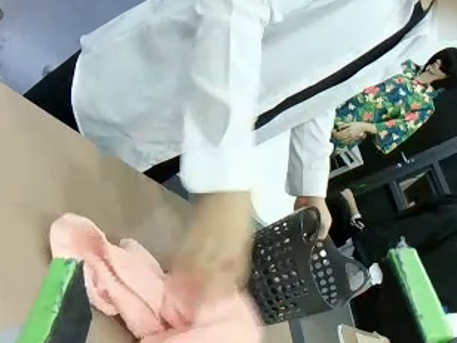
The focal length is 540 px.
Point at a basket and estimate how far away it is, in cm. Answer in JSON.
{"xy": [303, 276], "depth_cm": 98.5}
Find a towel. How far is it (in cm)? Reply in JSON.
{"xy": [187, 333], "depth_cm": 71.9}
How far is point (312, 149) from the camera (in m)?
1.101
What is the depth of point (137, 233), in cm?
87.7
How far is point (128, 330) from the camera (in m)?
0.737
